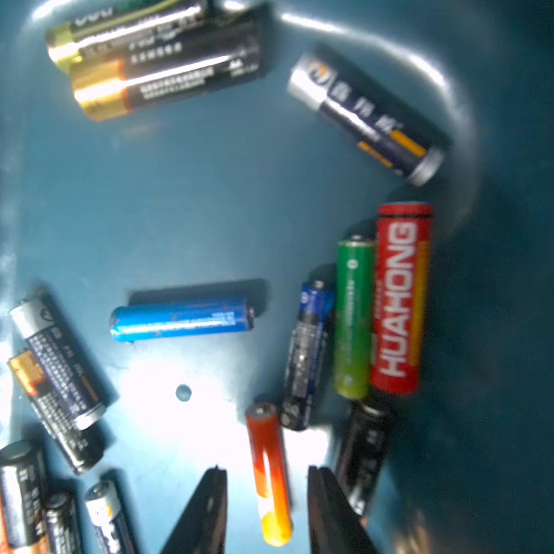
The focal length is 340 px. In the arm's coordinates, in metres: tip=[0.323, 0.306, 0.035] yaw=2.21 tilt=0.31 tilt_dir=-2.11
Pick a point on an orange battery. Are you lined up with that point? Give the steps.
Orange battery: pixel (262, 443)
Spot straight below the gripper: (270, 466)
Offset right in the image ≈ -0.003 m
Offset up in the image ≈ 0.007 m
Image right, in the arm's axes = (cos(yaw), sin(yaw)) = (cos(2.21), sin(2.21)) = (-0.597, 0.803)
Image up, in the arm's axes = (-sin(yaw), cos(yaw)) = (-0.803, -0.597)
Move = offset right * image right + offset up * image up = -0.003 * (-0.597, 0.803) + 0.007 * (-0.803, -0.597) = (-0.004, -0.007) m
Goal = tip + move = (0.323, 0.306) + (-0.004, -0.007) = (0.319, 0.299) m
Length of the move = sqrt((-0.004)^2 + (-0.007)^2) = 0.008 m
Lined up (within 0.02 m)? 0.008 < 0.02, so yes
